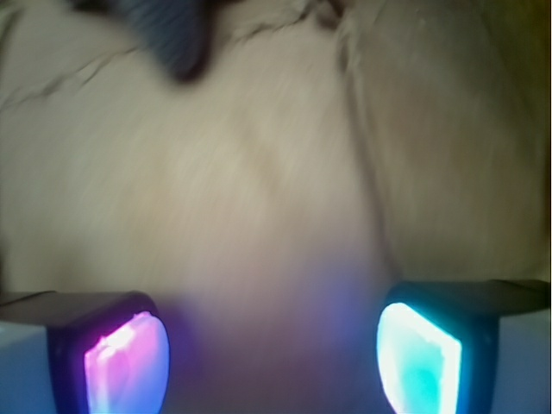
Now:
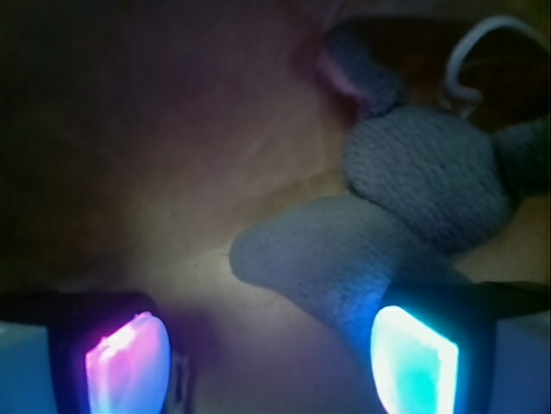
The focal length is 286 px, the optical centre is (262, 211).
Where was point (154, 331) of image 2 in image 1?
on the gripper
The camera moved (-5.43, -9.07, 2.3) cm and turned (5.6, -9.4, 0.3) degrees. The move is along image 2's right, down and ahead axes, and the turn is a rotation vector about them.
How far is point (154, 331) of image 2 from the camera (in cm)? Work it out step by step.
Match in image 1: it moves with the camera, so can't triangulate
Estimated depth ≈ 7.1 cm
